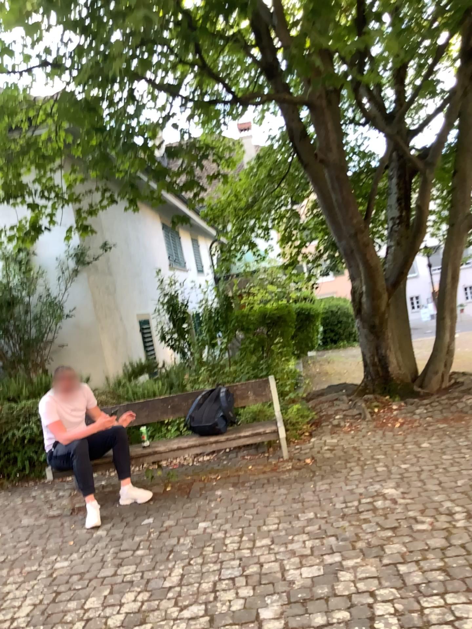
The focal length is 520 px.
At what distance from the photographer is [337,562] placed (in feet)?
8.99

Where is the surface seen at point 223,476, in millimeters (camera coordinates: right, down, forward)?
(-100, 1518, 4695)

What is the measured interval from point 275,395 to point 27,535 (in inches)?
89.5

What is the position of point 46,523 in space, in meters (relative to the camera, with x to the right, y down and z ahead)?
(-1.51, 1.73, 4.18)

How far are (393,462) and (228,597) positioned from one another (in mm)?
2161

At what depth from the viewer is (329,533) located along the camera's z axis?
3.12 meters

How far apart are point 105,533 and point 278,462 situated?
5.68 ft

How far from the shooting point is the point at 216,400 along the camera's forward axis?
4680 millimetres

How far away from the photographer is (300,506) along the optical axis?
3.65 metres

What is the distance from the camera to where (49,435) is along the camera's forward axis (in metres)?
4.12

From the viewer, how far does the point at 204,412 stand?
4609mm

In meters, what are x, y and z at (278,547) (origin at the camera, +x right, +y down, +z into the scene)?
(0.25, 1.39, 3.02)

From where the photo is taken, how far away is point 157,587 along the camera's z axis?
110 inches

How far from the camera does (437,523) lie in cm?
303

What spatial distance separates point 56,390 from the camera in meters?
4.15
